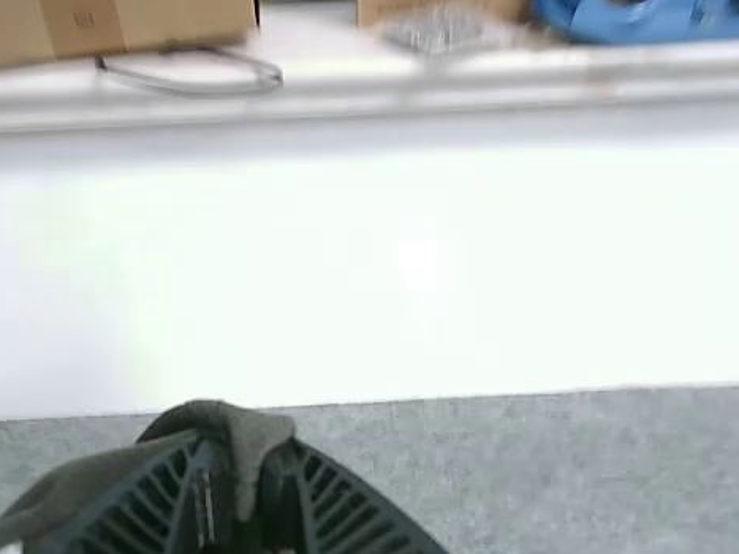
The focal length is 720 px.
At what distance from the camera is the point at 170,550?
9.5cm

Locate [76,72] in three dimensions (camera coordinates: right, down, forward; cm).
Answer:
(-16.8, -11.8, 40.8)

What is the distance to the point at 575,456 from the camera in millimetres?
512

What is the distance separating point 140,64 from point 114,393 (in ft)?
0.882

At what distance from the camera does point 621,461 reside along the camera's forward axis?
508mm

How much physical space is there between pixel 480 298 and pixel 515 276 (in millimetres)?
29

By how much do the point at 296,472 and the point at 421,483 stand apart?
394 mm

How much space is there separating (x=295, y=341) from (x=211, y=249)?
98mm

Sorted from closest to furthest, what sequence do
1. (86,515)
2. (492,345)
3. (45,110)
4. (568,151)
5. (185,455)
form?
(86,515) → (185,455) → (45,110) → (568,151) → (492,345)

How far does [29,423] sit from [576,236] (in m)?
0.450

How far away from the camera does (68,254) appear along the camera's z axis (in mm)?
495

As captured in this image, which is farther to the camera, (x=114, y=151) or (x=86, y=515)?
(x=114, y=151)

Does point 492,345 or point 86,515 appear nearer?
point 86,515

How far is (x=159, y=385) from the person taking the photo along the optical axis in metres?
0.557

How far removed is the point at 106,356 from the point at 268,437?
0.459 m

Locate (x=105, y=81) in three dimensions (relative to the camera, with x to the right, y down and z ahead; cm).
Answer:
(-15.4, -11.4, 41.3)

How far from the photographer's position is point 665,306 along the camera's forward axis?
0.546 meters

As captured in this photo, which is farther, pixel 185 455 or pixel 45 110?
pixel 45 110

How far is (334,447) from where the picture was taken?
522 millimetres

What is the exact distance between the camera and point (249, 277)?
0.513 meters

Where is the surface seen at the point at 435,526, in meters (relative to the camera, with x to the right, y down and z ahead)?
(0.042, 0.159, 0.457)

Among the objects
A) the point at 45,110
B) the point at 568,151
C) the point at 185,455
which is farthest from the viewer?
the point at 568,151

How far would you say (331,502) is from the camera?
0.354ft
